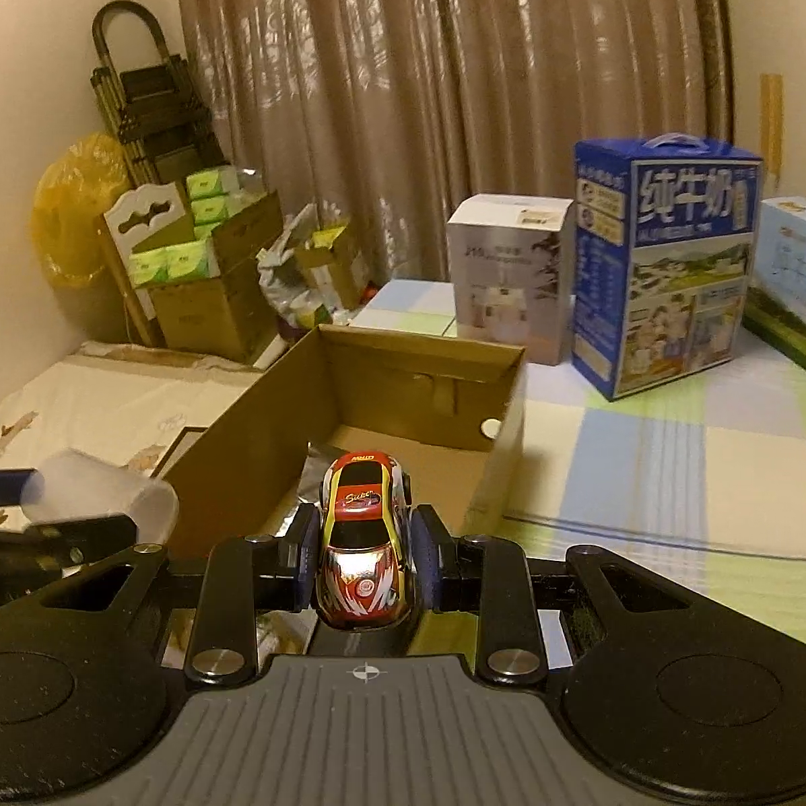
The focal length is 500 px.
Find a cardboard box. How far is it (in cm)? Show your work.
Location: (330, 263)
Edge pixels: (319, 232), (349, 309)
Size in pixels = √((349 - 319)² + (309 - 232)²) = 83 px
Real size ≈ 21.7 cm
Distance from the camera = focal length · real size / size in pixels = 500 · 21.7 / 83 = 130.7 cm
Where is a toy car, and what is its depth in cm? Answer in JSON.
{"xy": [364, 582], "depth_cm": 11.8}
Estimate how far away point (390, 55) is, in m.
1.349
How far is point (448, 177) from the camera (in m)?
1.505
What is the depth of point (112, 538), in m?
0.165
